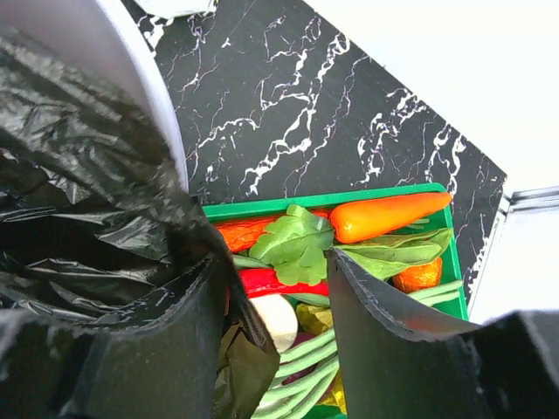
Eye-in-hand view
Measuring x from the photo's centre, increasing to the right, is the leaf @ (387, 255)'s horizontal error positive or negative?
Positive
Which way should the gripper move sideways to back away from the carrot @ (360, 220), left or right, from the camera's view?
Left
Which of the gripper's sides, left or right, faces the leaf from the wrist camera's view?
Right
